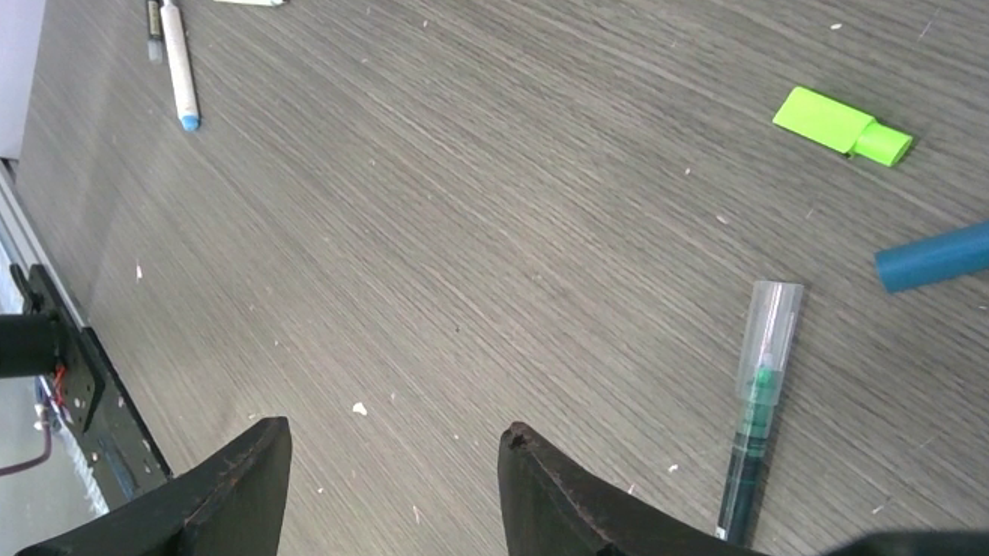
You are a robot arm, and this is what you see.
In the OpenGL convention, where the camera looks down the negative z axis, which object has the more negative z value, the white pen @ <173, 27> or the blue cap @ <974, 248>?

The white pen

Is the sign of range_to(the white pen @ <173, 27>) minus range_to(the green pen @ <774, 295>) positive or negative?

Positive

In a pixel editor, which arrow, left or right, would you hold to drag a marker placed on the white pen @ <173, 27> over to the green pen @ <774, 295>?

Right

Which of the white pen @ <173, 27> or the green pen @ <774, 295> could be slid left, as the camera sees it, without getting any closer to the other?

The white pen

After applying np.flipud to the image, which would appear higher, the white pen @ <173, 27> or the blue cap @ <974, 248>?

The blue cap

